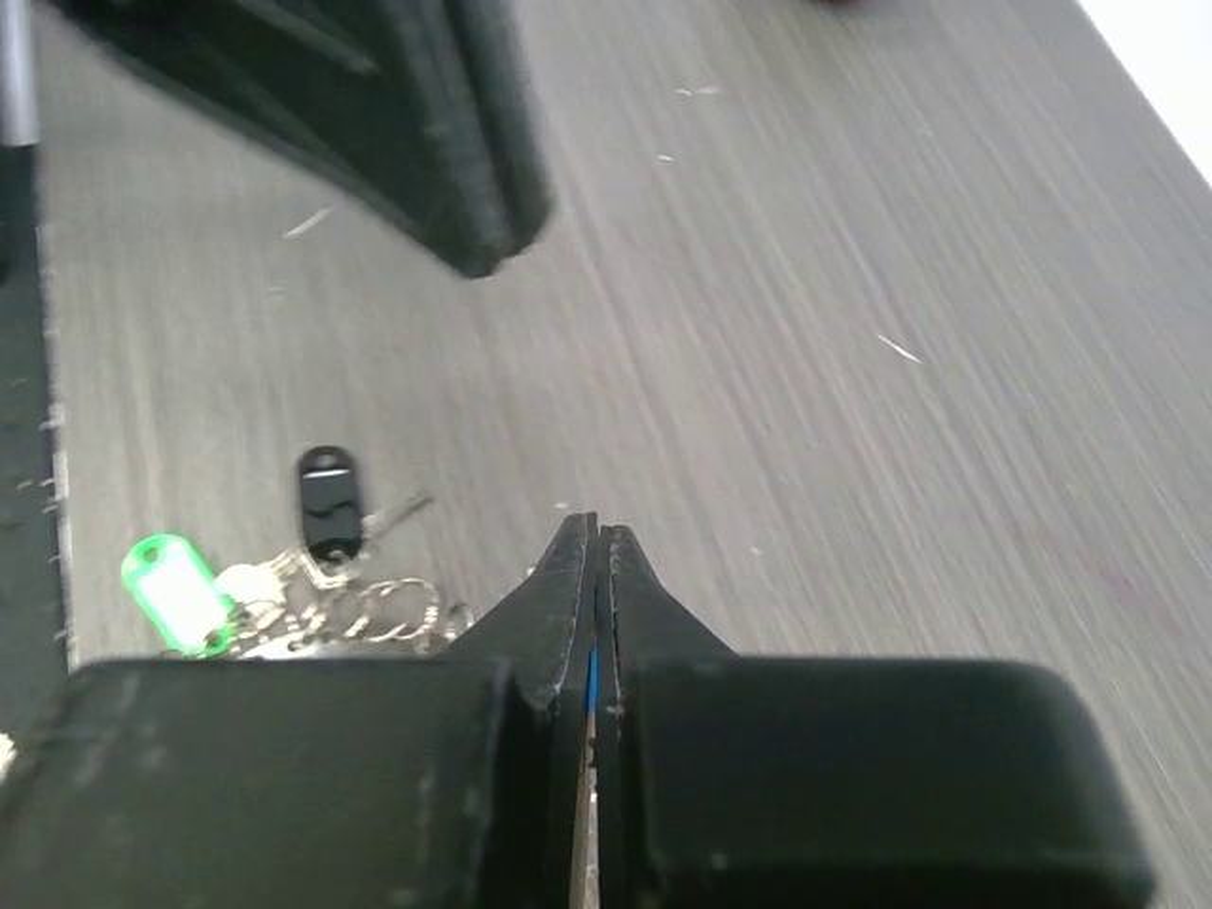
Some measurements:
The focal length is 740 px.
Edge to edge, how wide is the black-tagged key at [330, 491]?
2.2 cm
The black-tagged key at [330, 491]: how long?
4.6 cm
